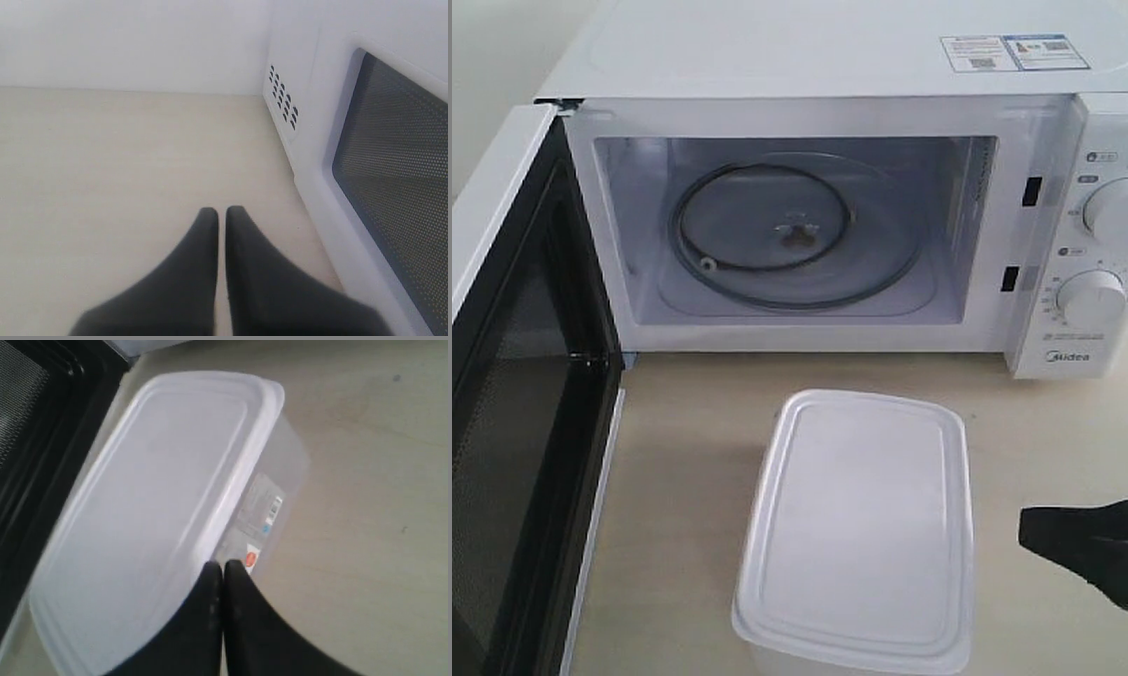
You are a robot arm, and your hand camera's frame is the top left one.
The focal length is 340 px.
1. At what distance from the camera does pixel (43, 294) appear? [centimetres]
27.3 cm
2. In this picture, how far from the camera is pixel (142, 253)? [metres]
0.315 m
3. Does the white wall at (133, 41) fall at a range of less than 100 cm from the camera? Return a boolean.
true
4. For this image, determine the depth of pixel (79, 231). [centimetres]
33.1 cm
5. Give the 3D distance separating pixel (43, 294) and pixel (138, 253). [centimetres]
7.9 cm
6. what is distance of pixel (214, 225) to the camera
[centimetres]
10.1 cm
